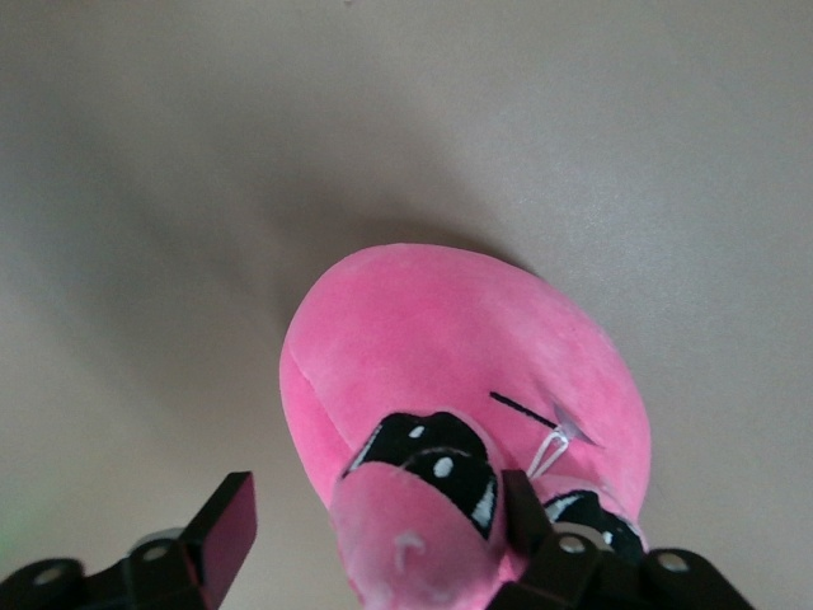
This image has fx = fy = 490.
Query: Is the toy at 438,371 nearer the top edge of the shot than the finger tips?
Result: Yes.
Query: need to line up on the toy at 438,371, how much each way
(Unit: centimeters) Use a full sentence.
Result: You point straight at the toy at 438,371 after moving 2.1 cm right and 3.5 cm up.
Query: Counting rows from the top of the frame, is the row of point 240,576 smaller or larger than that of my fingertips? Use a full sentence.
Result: The row number is larger for point 240,576.
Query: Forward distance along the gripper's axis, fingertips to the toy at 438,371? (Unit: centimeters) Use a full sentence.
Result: The remaining forward travel before the fingers are even with the toy at 438,371 is 1.7 cm.
